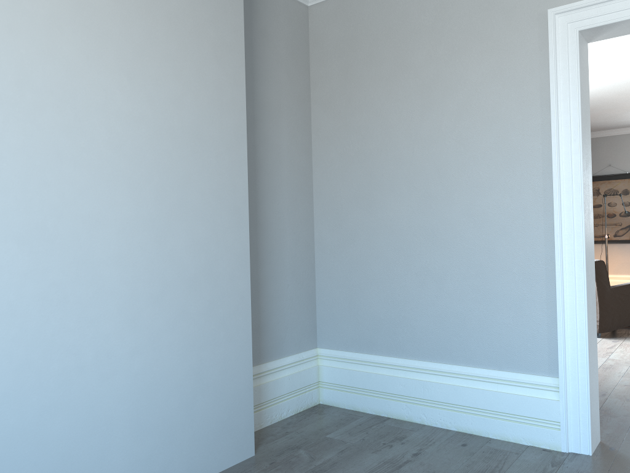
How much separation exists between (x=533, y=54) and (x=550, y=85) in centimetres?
21

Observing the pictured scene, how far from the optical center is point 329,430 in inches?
121

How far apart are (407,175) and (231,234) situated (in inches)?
46.1

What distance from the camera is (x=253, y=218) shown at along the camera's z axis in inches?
126

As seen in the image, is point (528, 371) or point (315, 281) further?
point (315, 281)

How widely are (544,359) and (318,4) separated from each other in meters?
2.59

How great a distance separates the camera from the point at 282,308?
339 cm

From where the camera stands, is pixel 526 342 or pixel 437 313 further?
pixel 437 313

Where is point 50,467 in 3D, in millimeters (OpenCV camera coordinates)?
(-937, 832, 1935)

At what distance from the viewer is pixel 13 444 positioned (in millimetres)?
1836

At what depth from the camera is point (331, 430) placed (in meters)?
3.09

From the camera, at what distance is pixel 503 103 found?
9.52 ft

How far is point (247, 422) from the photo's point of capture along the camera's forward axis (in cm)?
273

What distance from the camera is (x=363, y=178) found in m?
3.43

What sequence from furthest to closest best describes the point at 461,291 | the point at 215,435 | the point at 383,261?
the point at 383,261 → the point at 461,291 → the point at 215,435

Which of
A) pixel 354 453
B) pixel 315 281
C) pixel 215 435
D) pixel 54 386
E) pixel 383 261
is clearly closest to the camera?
pixel 54 386

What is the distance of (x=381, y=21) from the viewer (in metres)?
3.34

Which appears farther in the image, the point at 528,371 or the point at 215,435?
the point at 528,371

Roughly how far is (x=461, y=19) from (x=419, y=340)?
1836 mm

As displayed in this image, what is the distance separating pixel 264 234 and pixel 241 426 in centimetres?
111

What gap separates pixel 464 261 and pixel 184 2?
195 cm

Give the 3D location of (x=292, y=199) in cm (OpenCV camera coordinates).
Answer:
(-14, -22, 349)

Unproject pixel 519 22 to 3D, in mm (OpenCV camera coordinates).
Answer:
(1068, -1098, 2848)
